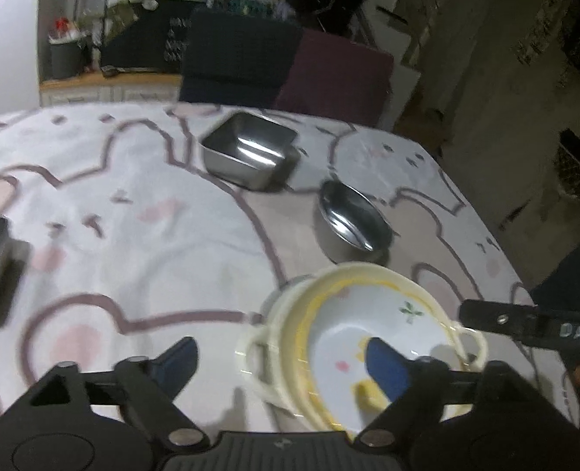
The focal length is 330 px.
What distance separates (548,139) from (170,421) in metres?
2.75

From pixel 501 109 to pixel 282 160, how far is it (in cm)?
274.9

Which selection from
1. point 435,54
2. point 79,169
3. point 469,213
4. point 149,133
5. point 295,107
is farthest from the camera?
point 435,54

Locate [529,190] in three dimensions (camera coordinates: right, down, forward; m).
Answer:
(1.852, -0.397, 2.009)

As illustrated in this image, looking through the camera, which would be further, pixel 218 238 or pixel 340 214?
pixel 340 214

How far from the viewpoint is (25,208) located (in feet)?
0.94

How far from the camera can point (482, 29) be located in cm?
222.7

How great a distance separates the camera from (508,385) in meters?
0.07

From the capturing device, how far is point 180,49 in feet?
5.58

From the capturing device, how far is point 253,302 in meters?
0.30

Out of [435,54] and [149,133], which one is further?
[435,54]

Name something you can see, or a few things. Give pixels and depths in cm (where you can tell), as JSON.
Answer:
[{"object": "square steel container", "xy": [250, 154]}, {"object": "purple chair", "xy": [339, 76], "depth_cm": 184.2}, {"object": "round steel bowl", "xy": [352, 224], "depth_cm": 40.9}, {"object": "bear-print tablecloth", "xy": [130, 233], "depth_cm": 31.4}, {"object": "dark blue chair", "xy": [239, 54], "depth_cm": 100.8}]

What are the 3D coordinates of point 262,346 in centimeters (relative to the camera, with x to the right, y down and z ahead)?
(-1.9, 7.8, 21.9)

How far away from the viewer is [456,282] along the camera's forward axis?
0.41 metres

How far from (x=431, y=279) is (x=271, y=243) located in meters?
0.22

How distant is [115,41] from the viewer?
4.982 feet

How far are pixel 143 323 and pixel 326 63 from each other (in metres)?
1.88

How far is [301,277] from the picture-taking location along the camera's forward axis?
13.28 inches
